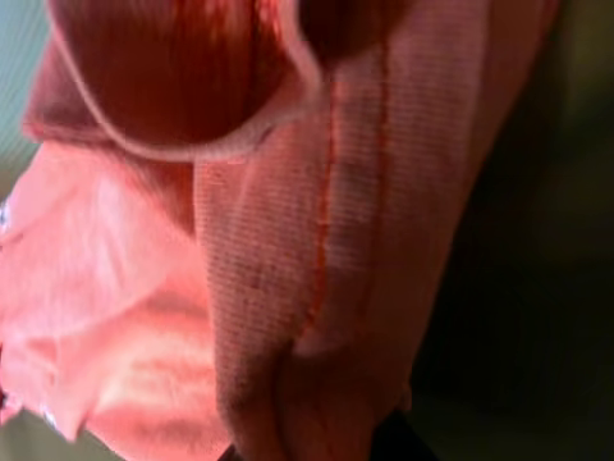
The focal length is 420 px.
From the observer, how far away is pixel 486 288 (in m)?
0.075

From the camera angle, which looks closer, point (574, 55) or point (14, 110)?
point (574, 55)

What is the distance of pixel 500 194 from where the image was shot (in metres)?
0.070

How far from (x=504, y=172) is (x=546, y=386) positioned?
38 mm

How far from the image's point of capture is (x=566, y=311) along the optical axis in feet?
0.216

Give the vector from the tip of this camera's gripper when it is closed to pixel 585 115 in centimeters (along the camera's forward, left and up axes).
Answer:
(-3.6, -3.7, 5.1)

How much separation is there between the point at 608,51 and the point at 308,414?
0.227 feet

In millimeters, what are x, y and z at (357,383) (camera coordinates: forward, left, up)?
(74, -9, -27)

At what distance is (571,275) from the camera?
2.53 inches

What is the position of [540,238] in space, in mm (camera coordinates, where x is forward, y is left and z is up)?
(67, -39, -1)

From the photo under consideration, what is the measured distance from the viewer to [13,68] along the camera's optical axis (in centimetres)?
25.0

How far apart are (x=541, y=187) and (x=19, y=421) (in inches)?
22.72

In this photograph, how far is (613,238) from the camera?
2.33 inches

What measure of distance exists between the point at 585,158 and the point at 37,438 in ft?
1.684

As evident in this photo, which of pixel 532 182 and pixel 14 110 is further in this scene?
pixel 14 110

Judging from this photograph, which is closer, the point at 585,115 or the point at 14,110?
the point at 585,115

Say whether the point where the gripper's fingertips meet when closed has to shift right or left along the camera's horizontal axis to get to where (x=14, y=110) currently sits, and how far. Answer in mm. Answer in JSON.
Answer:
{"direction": "left", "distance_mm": 187}

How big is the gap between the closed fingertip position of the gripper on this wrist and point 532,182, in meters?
0.061

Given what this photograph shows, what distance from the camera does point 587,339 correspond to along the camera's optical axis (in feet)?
0.211

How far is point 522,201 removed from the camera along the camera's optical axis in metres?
0.068

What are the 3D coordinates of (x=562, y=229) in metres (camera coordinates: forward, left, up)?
(0.064, -0.041, 0.000)

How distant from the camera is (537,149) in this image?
0.064 metres

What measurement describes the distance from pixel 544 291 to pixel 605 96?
3.1cm

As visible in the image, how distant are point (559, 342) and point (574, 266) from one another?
14 millimetres
